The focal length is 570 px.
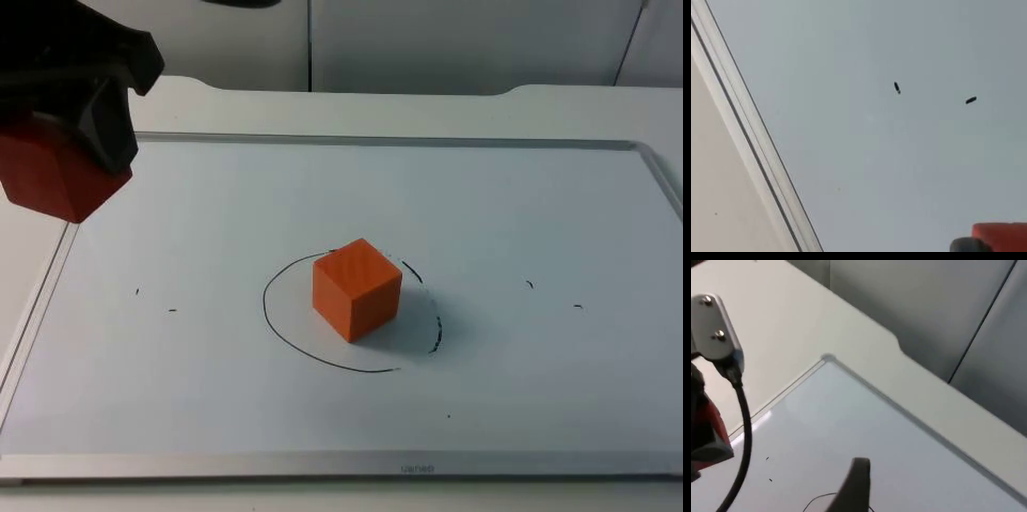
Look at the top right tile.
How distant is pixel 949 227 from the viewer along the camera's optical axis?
0.980ft

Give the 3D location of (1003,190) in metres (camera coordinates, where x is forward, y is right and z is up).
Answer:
(0.297, 0.075, -0.034)

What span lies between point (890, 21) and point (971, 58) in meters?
0.045

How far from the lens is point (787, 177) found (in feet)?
0.981

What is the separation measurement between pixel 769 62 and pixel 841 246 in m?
0.102

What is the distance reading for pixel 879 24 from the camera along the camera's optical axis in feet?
0.955

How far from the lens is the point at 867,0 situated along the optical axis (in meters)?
0.290

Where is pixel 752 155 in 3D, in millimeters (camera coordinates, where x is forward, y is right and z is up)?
(299, -54, -15)

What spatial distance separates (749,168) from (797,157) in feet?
0.083

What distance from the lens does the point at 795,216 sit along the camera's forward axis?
301 millimetres

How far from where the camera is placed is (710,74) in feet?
0.973

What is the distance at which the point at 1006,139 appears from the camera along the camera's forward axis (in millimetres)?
294

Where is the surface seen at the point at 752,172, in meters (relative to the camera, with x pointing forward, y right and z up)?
(0.300, -0.055, -0.024)

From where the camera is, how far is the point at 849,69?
0.962 feet

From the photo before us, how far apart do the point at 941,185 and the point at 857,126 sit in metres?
0.054

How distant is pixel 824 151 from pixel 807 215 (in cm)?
3.5

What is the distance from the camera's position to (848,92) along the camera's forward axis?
29.4 centimetres
